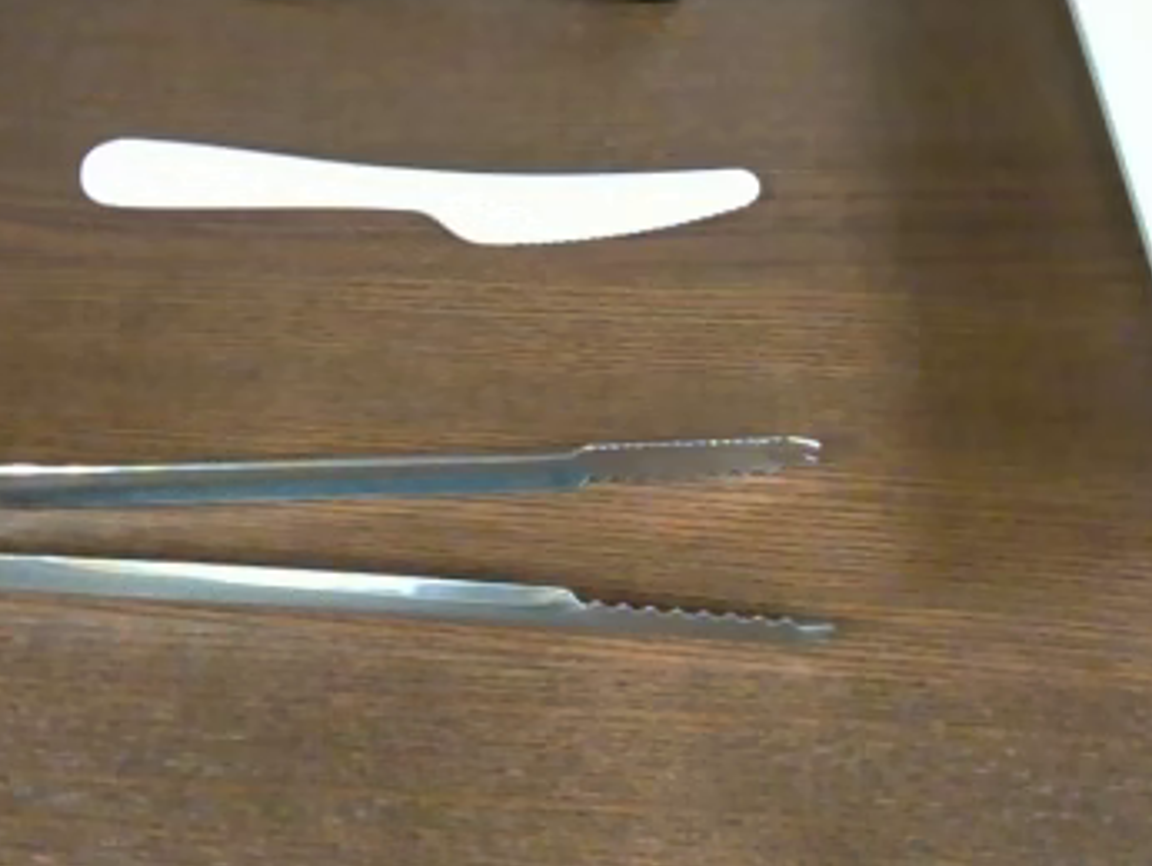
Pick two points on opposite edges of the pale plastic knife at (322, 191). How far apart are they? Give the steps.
Physical size ≈ 16.9 cm
Endpoints: (80, 178), (715, 213)
Size in pixels = √((715 − 80)² + (213 − 178)²) = 636 px
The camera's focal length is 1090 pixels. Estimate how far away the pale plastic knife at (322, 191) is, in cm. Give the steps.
Depth = focal length × physical size ÷ size in pixels = 1090 × 16.9 ÷ 636 = 29.0 cm
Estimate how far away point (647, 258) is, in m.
0.255
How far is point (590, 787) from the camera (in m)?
0.200
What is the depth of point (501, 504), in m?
0.229
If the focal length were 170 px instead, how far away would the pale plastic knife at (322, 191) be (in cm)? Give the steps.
Depth = focal length × physical size ÷ size in pixels = 170 × 16.9 ÷ 636 = 4.5 cm
